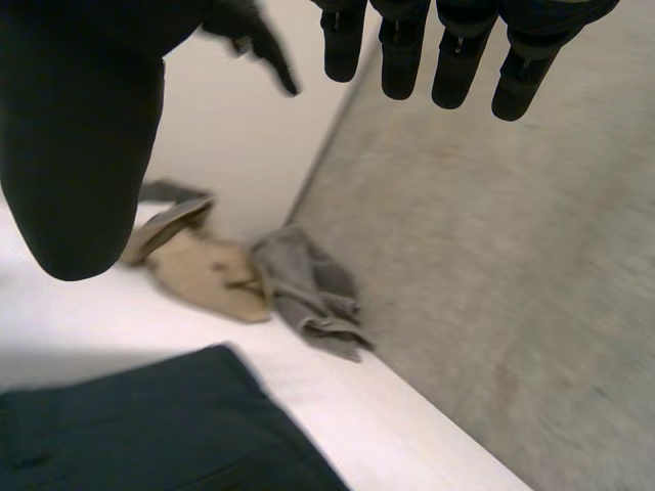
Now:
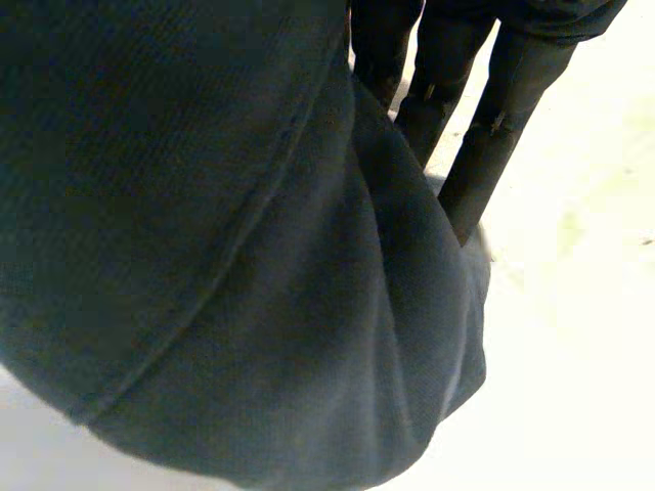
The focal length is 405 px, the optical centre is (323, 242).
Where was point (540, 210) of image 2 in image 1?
[476, 366]
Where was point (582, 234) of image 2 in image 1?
[515, 384]
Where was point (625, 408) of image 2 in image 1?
out of view
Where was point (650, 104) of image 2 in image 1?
[528, 266]
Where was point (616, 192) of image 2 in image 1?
[529, 343]
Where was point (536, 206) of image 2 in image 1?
[471, 362]
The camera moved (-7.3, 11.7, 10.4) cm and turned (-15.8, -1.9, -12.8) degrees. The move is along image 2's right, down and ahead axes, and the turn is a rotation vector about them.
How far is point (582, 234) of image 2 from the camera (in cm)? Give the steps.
In image 1: (515, 384)
Lens distortion: small
With the camera's turn undone = (515, 384) rotated by (15.8, 1.9, 12.8) degrees = (495, 306)
Disparity in x = 495 - 582 = -87 px
Pixels from centre = 495 - 323 = 172 px
Depth = (focal length · move right - pixels from centre · move ahead) / disparity = (405 · (-7.3) - 172 · 10.4) / (-87) = (-2956.5 - 1788.8) / (-87) = -4745.3 / (-87) = 54.5 cm
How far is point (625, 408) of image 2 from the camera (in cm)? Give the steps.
In image 1: out of view, so can't triangulate
Estimated depth ≈ 44.3 cm
